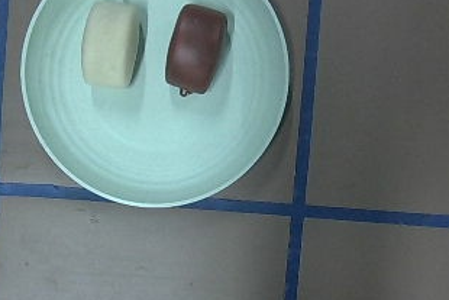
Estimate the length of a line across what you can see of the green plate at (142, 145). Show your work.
Actual size ~ 20.0 cm
Opposite edges: (21, 73), (288, 73)
Size in the image = 288 - 21 = 267 px
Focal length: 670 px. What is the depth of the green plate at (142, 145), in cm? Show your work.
Depth = focal length * actual size / size in the image = 670 * 20.0 / 267 = 50.2 cm
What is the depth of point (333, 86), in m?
0.524
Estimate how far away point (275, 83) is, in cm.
50.8
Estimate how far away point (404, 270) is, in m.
0.528
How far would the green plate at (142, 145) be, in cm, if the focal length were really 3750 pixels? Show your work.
Depth = focal length * actual size / size in the image = 3750 * 20.0 / 267 = 280.9 cm
